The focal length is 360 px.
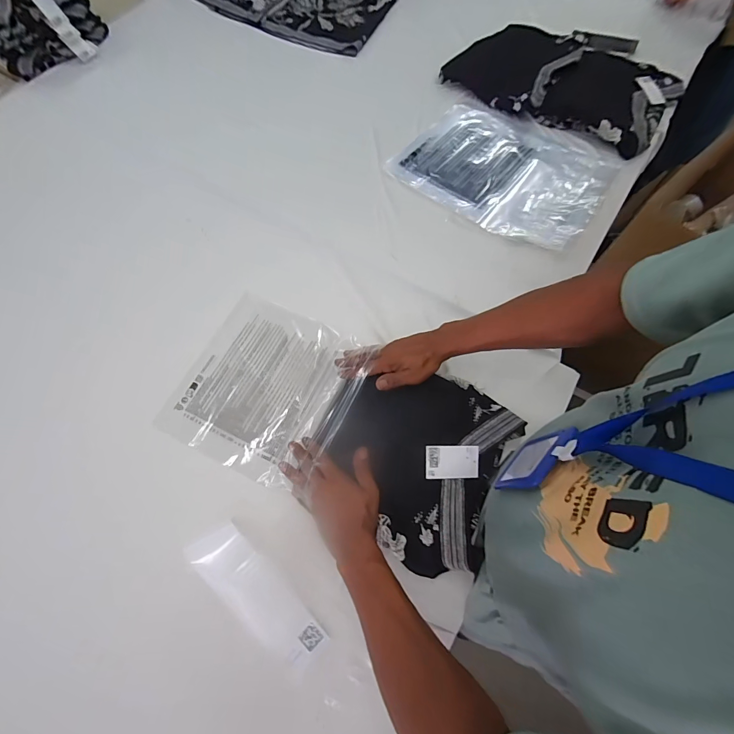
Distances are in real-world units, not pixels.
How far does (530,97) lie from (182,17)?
43.15 inches

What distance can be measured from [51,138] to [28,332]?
0.49m

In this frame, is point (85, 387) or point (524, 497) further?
point (85, 387)

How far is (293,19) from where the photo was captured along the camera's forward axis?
1051 millimetres

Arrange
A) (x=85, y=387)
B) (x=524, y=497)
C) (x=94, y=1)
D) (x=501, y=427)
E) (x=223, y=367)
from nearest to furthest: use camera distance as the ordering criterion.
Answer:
(x=524, y=497)
(x=501, y=427)
(x=223, y=367)
(x=85, y=387)
(x=94, y=1)

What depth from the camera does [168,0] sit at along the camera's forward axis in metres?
1.13

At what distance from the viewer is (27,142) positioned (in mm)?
883

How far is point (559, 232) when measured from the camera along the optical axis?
2.267 feet

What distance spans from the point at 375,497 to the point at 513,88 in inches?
39.79

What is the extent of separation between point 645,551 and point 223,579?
489 millimetres

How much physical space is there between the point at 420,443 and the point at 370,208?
509mm

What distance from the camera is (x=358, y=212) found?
757 millimetres

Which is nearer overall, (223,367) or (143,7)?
(223,367)

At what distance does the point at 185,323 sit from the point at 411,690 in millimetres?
795

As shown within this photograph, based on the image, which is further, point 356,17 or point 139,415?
point 356,17

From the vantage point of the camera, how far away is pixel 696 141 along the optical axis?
1.15 metres

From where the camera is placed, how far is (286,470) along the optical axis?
533 millimetres

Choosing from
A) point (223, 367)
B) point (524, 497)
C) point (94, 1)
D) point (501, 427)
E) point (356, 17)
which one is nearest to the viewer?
point (524, 497)

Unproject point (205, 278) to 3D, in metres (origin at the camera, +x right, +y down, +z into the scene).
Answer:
(-0.370, -0.203, 0.814)

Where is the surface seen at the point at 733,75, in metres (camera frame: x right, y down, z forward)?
(1.043, -0.828, 1.013)

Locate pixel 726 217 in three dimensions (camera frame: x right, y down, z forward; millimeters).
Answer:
(702, -291, 695)

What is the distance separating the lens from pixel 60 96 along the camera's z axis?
0.91 meters

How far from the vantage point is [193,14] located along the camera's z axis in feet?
3.60
